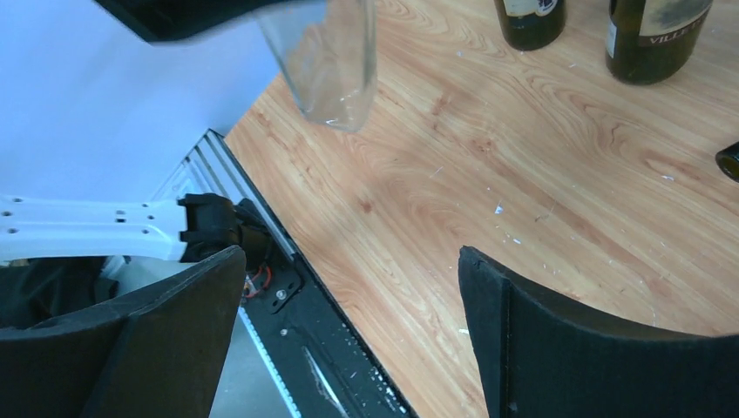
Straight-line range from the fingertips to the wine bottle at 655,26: 34.8 cm.
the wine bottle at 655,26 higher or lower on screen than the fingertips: Higher.
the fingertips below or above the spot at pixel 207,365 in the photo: Above.
